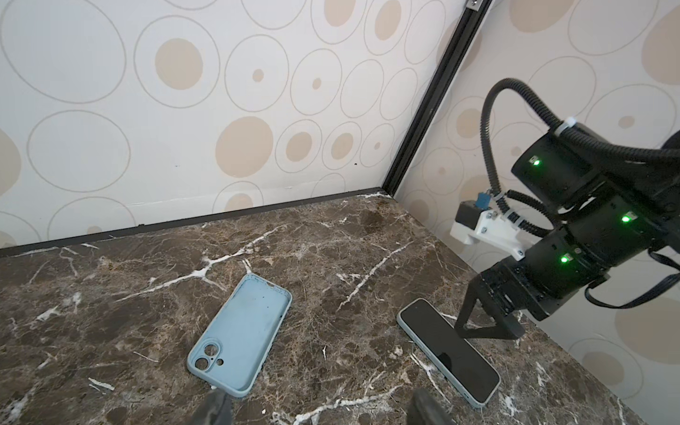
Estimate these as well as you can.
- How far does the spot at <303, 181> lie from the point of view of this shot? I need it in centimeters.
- ~65.9 cm
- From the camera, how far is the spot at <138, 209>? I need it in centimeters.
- ~45.6 cm
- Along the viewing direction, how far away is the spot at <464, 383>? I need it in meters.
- ~0.421 m
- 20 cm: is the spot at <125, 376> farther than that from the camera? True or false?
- true
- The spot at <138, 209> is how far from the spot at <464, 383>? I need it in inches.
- ~20.3 in
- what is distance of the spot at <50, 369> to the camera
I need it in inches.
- ~10.7 in
